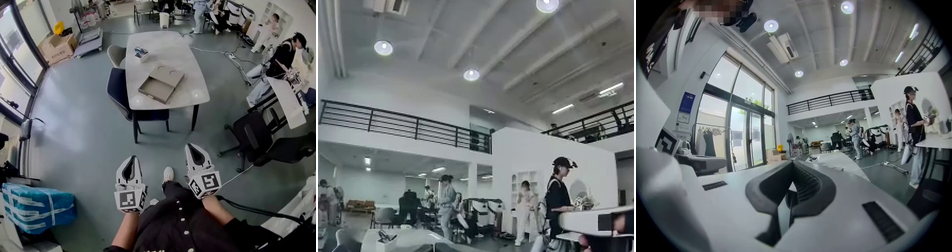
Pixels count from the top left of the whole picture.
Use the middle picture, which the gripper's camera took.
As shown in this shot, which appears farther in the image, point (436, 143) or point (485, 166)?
point (485, 166)

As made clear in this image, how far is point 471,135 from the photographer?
20.756ft

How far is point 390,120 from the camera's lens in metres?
4.663

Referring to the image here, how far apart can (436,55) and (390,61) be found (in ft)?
5.613

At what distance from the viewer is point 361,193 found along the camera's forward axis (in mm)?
5892

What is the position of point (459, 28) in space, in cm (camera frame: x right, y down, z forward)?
(-40.1, -321.1, 511.9)

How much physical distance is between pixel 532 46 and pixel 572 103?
408.2cm

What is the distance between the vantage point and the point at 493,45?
5845 mm

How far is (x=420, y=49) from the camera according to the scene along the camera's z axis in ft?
17.720

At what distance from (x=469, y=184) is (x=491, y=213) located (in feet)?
4.146

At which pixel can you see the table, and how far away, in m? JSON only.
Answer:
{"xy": [392, 243], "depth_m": 0.702}

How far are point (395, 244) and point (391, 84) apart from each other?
554.9 centimetres

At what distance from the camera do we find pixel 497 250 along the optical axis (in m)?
2.753

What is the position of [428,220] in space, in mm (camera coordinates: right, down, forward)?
(-1244, 2675, 3846)

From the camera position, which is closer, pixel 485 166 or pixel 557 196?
pixel 557 196

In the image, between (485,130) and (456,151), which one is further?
(485,130)

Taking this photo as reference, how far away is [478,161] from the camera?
5.853 metres

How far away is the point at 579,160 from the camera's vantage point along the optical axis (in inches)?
146.46
